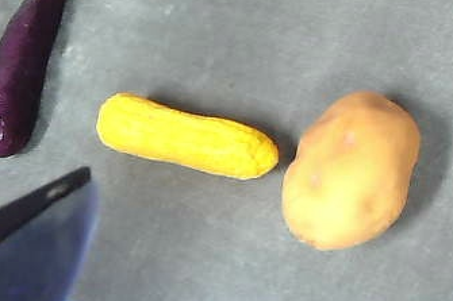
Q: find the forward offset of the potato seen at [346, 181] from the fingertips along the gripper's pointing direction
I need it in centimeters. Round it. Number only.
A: 15
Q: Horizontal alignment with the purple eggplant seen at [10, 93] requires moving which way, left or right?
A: left
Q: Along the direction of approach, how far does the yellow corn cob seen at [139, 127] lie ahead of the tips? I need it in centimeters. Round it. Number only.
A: 24
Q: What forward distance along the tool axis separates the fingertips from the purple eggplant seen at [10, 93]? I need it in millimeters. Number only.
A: 298
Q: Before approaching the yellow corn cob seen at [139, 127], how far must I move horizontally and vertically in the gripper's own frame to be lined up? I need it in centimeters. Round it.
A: left by 11; down by 11
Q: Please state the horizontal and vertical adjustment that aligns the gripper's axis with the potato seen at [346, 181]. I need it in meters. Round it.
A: right by 0.02; down by 0.09
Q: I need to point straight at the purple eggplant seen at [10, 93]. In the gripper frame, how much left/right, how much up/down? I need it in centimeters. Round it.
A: left by 22; down by 11
